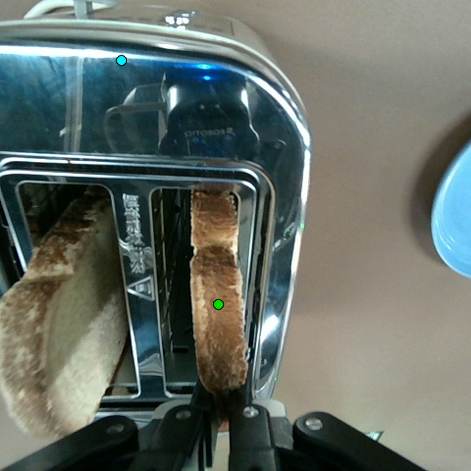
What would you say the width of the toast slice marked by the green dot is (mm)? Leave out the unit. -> 18
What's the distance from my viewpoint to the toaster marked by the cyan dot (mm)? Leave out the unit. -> 126
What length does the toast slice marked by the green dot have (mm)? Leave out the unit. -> 79
